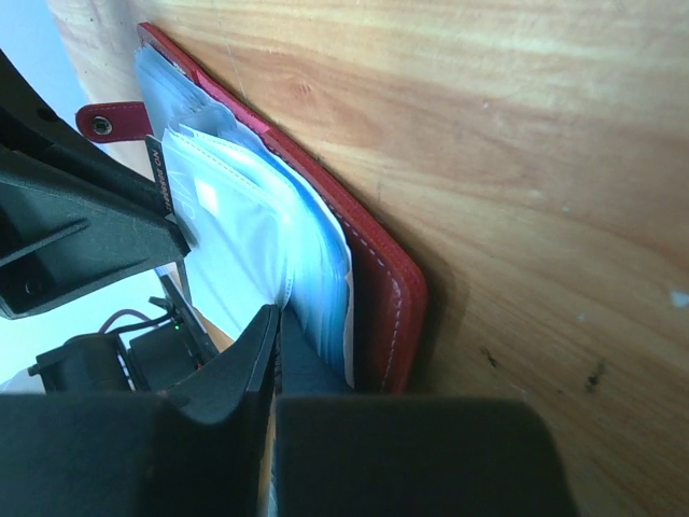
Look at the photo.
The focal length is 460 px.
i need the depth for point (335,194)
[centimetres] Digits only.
9.4
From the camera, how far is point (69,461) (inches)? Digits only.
1.1
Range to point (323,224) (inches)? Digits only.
3.7
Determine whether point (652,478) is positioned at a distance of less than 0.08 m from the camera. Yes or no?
yes
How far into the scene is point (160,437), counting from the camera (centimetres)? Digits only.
3.4
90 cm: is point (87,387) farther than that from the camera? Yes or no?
no
